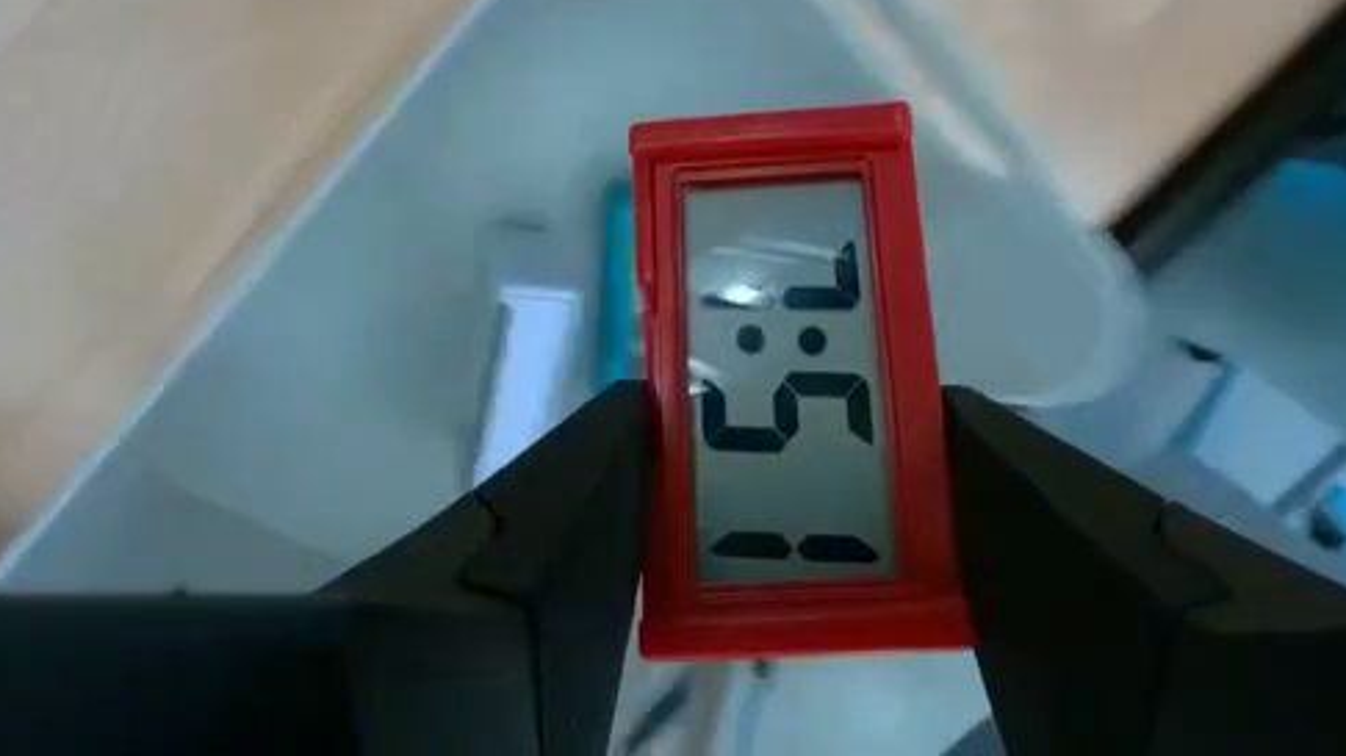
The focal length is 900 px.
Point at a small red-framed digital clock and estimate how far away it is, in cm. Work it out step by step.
Location: (801, 505)
Endpoints: (780, 114), (806, 651)
Apparent span = √((806 − 780)² + (651 − 114)²) = 538 px
Real span ≈ 6.0 cm
Distance = focal length × real span ÷ apparent span = 900 × 6.0 ÷ 538 = 10.0 cm
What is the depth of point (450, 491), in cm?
24.1
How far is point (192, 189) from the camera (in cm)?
19.4
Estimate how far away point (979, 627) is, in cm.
8.8
